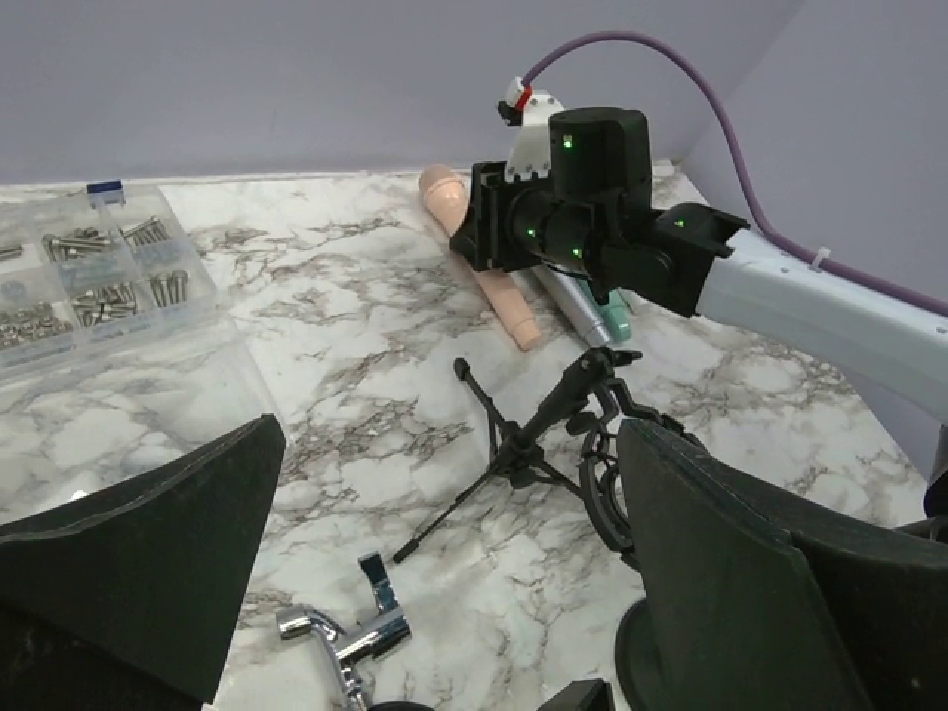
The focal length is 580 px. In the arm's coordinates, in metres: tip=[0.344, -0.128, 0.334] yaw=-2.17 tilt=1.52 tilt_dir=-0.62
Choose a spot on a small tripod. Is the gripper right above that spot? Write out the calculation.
Small tripod: at (590, 376)
Going straight down, the gripper lands at: (312, 657)
Error right in the picture ≈ 0.126 m
Error up in the picture ≈ 0.135 m
Picture right, in the arm's axes = (cos(yaw), sin(yaw)) = (cos(-2.17), sin(-2.17)) = (-0.564, -0.826)
Picture up, in the arm's axes = (-sin(yaw), cos(yaw)) = (0.826, -0.564)
Move = error right × picture right + error up × picture up = 0.126 × (-0.564, -0.826) + 0.135 × (0.826, -0.564) = (0.040, -0.180) m
Target = tip + move = (0.344, -0.128) + (0.040, -0.180) = (0.384, -0.308) m
Length of the move = √(0.040² + (-0.180)²) = 0.184 m
Lined up (within 0.02 m)? 0.184 ≥ 0.02, so no
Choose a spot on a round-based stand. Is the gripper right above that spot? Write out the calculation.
Round-based stand: at (637, 652)
Going straight down, the gripper lands at: (312, 657)
Error right in the picture ≈ 0.249 m
Error up in the picture ≈ 0.016 m
Picture right, in the arm's axes = (cos(yaw), sin(yaw)) = (cos(-2.17), sin(-2.17)) = (-0.564, -0.826)
Picture up, in the arm's axes = (-sin(yaw), cos(yaw)) = (0.826, -0.564)
Move = error right × picture right + error up × picture up = 0.249 × (-0.564, -0.826) + 0.016 × (0.826, -0.564) = (-0.127, -0.215) m
Target = tip + move = (0.344, -0.128) + (-0.127, -0.215) = (0.217, -0.343) m
Length of the move = √((-0.127)² + (-0.215)²) = 0.250 m
Lined up (within 0.02 m)? 0.250 ≥ 0.02, so no
